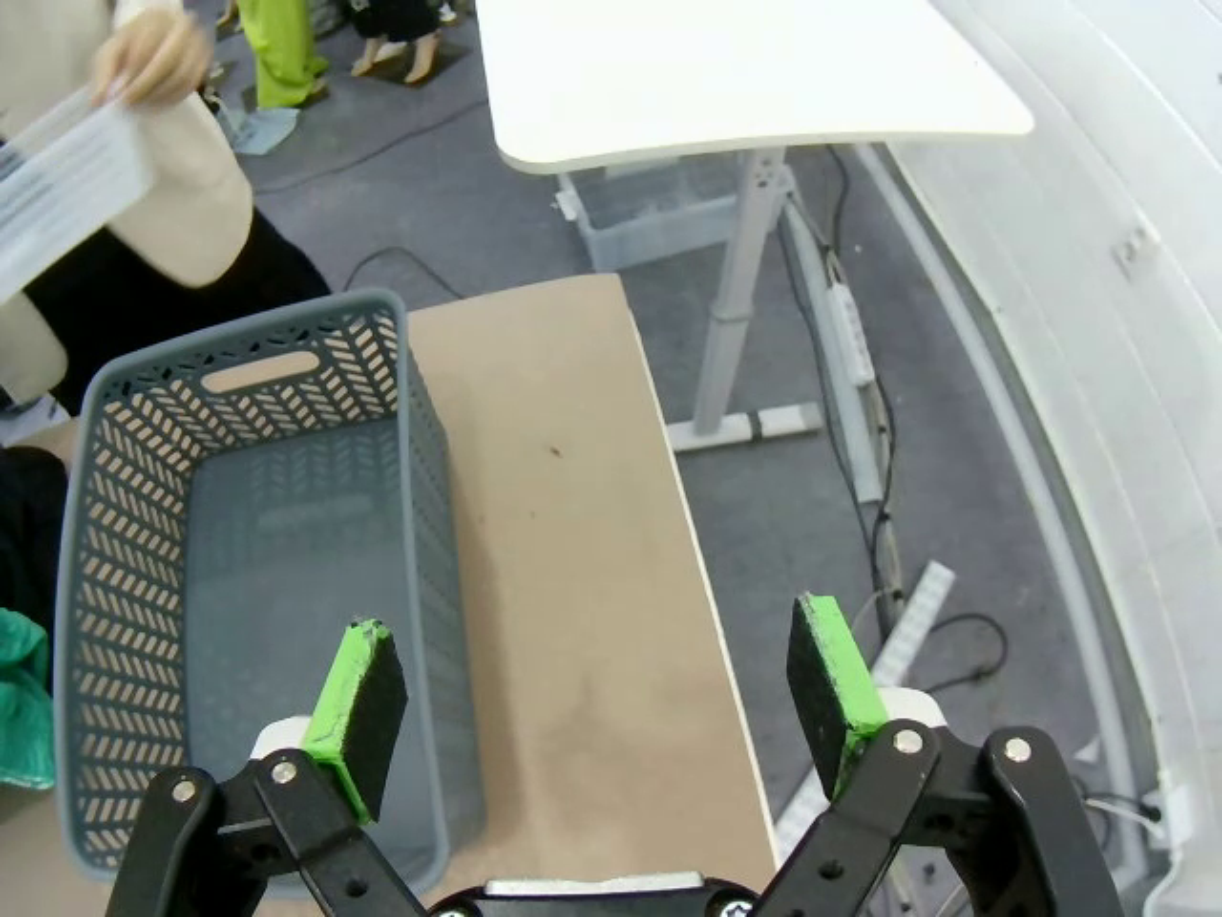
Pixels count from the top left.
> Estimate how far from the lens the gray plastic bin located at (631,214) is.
I'd estimate 1671 millimeters.
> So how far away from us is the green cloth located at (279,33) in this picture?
The camera is 1727 millimeters from the green cloth located at (279,33).
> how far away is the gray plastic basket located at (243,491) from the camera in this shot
The camera is 451 millimeters from the gray plastic basket located at (243,491).
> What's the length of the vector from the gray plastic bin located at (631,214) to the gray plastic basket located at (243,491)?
Close to 1421 millimeters.
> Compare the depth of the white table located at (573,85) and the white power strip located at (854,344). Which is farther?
The white power strip is deeper.
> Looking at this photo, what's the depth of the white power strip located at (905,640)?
It's roughly 1263 millimeters from the lens.
